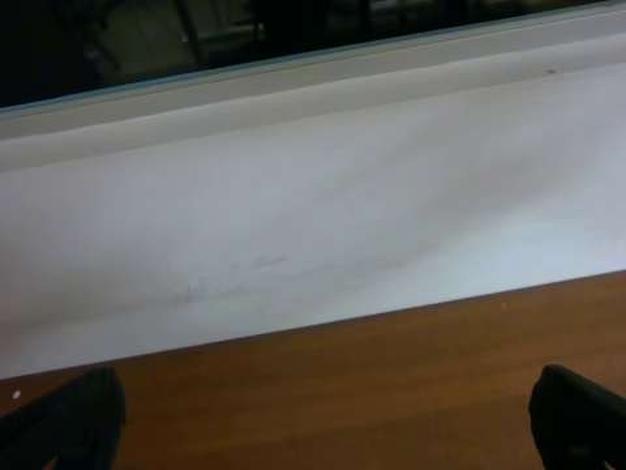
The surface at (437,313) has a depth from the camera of 62 cm.
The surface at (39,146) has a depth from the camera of 37 cm.
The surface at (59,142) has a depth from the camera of 37 cm.
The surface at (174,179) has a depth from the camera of 41 cm.
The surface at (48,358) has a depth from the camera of 63 cm.
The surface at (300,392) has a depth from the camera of 58 cm.
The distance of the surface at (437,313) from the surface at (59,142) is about 51 cm.
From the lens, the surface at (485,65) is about 35 cm away.
